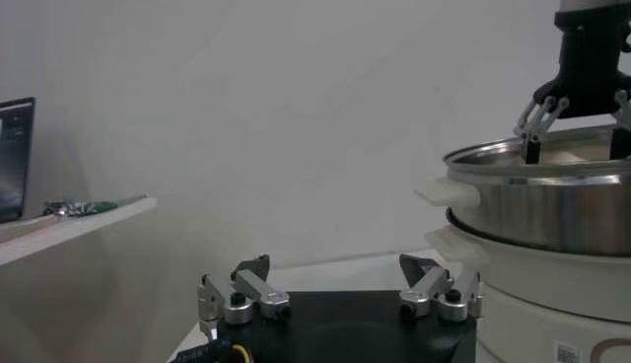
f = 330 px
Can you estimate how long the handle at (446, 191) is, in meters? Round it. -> 0.06
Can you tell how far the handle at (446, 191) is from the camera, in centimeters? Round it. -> 34
